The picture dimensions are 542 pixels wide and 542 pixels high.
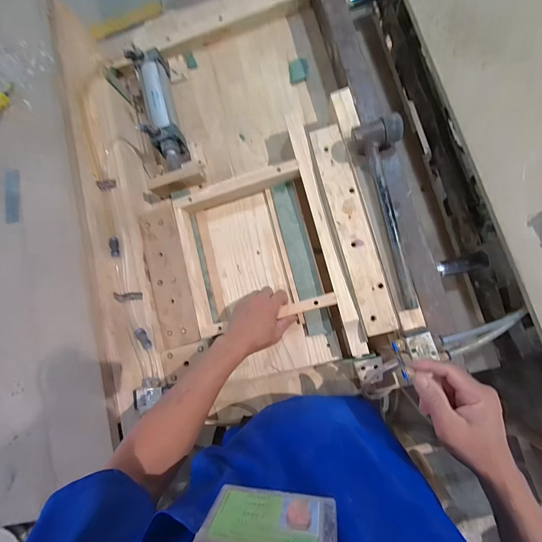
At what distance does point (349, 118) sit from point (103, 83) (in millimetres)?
533

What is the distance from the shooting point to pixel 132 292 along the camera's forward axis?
0.57 meters

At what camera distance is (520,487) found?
31.1 centimetres

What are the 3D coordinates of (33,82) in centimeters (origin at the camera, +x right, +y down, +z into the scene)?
(-46.9, -37.3, 56.2)

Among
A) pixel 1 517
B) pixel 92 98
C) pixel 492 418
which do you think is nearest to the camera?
pixel 492 418

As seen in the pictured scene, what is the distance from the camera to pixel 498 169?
17.26 inches

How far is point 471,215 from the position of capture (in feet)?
1.76

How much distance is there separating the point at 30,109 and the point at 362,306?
739 mm

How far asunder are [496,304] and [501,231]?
0.16 m

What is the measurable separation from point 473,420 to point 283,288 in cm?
36.0

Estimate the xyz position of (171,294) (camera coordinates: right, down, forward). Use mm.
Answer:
(-196, 47, 564)

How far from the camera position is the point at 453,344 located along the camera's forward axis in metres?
0.47

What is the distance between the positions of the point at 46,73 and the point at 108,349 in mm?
557

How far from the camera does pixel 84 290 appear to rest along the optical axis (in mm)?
512

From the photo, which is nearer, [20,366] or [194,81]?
[20,366]

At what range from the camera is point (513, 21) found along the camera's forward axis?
0.45 m

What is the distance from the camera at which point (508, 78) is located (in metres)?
0.45

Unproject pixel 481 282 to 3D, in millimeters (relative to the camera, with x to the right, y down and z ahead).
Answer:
(403, 22, 545)

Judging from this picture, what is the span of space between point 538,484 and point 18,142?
175.3cm

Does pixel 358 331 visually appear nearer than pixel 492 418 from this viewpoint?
No

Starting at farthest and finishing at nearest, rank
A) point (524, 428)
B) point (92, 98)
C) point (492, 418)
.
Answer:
point (524, 428)
point (92, 98)
point (492, 418)

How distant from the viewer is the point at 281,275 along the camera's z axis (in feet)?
1.94
